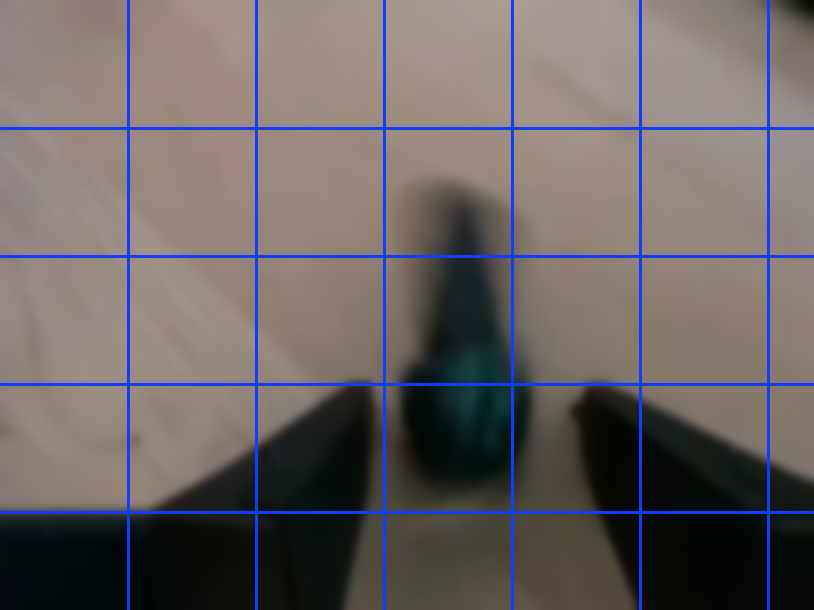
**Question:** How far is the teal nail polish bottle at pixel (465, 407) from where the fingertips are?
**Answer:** 0.4 centimeters

